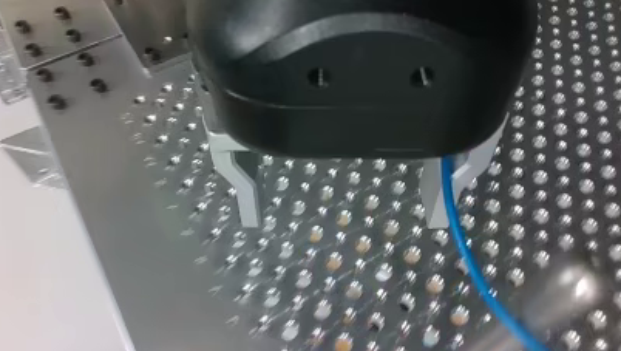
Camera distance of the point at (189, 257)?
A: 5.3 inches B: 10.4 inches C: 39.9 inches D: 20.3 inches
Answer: B
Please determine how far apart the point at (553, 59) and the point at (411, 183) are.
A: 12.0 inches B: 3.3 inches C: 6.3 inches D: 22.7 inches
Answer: C
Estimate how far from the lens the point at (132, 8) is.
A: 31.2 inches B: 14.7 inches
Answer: B
